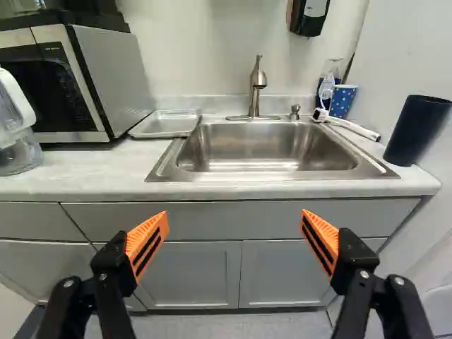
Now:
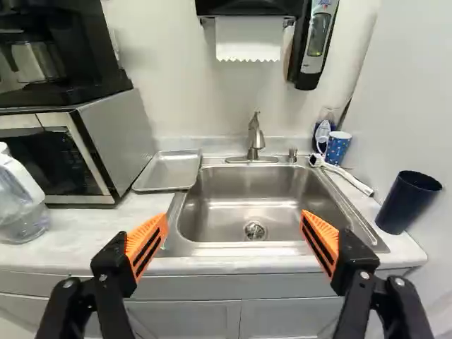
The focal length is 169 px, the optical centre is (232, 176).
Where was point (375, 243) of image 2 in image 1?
[384, 171]
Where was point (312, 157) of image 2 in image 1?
[315, 112]
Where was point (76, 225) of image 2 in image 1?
[69, 161]
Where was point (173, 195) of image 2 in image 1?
[171, 141]
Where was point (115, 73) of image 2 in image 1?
[113, 12]
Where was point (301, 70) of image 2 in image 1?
[305, 13]
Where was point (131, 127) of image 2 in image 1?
[127, 71]
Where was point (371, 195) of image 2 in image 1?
[377, 140]
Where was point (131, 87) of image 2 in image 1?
[129, 32]
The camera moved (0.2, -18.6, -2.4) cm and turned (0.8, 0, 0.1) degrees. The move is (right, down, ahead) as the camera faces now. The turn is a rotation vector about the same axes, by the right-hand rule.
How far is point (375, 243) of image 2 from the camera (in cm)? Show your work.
Match in image 1: (384, 171)
Lens distortion: small
Without the rotation = (384, 171) rotated by (-0.8, 0, -0.1) degrees = (384, 173)
Shift in y = 173 − 243 = -70 px
Pixels from centre = 173 − 176 = -3 px
Depth = (focal length × move down − pixels from centre × move ahead) ÷ shift = (169 × (-18.6) − (-3) × (-2.4)) ÷ (-70) = (-3143.4 − 7.2) ÷ (-70) = -3150.6 ÷ (-70) = 45.0 cm
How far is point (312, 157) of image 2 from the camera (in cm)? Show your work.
Match in image 1: (315, 112)
Lens distortion: small
Without the rotation = (315, 112) rotated by (-0.8, 0, -0.1) degrees = (314, 115)
Shift in y = 115 − 157 = -42 px
Pixels from centre = 115 − 176 = -61 px
Depth = (focal length × move down − pixels from centre × move ahead) ÷ shift = (169 × (-18.6) − (-61) × (-2.4)) ÷ (-42) = (-3143.4 − 146.4) ÷ (-42) = -3289.8 ÷ (-42) = 78.3 cm
